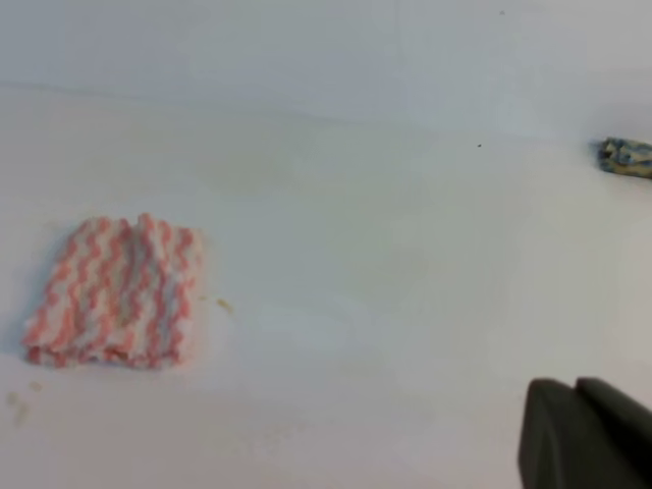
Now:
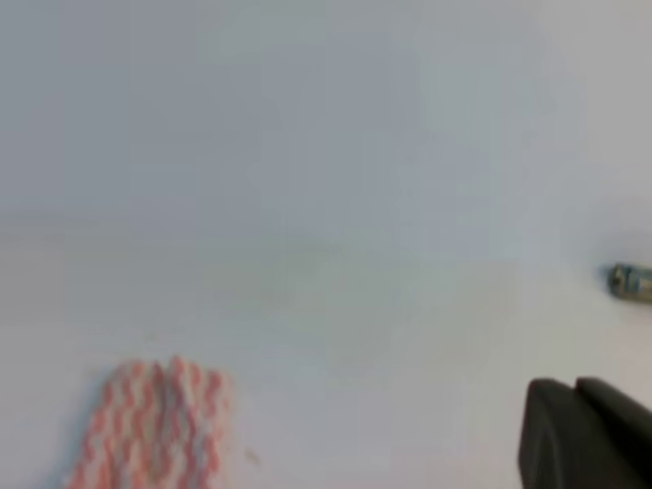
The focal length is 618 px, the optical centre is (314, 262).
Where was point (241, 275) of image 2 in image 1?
[216, 138]
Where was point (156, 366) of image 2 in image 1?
[123, 223]
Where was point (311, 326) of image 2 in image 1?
[289, 190]
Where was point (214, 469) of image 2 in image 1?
[184, 314]
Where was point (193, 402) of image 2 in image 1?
[163, 256]
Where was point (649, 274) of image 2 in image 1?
[640, 148]
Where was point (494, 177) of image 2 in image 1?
[488, 36]
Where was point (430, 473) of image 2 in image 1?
[407, 326]
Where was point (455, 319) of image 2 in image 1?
[440, 187]
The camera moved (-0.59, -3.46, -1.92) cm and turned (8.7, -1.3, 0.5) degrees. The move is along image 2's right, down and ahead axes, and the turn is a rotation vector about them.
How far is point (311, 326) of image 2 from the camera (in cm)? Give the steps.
In image 1: (289, 190)
Lens distortion: small
Corrected for the turn = (289, 190) rotated by (-8.7, 1.3, -0.5) degrees = (303, 284)
Disparity in y = 284 - 326 = -42 px
Pixels from centre = 284 - 262 = 22 px
Depth = (focal length * move down - pixels from centre * move ahead) / disparity = (618 * (-3.46) - 22 * (-1.92)) / (-42) = (-2138.28 - (-42.24)) / (-42) = -2096.04 / (-42) = 49.9 cm
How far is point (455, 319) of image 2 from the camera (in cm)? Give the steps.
In image 1: (440, 187)
Lens distortion: small
Corrected for the turn = (440, 187) rotated by (-8.7, 1.3, -0.5) degrees = (454, 280)
Disparity in y = 280 - 319 = -39 px
Pixels from centre = 280 - 262 = 18 px
Depth = (focal length * move down - pixels from centre * move ahead) / disparity = (618 * (-3.46) - 18 * (-1.92)) / (-39) = (-2138.28 - (-34.56)) / (-39) = -2103.72 / (-39) = 53.9 cm
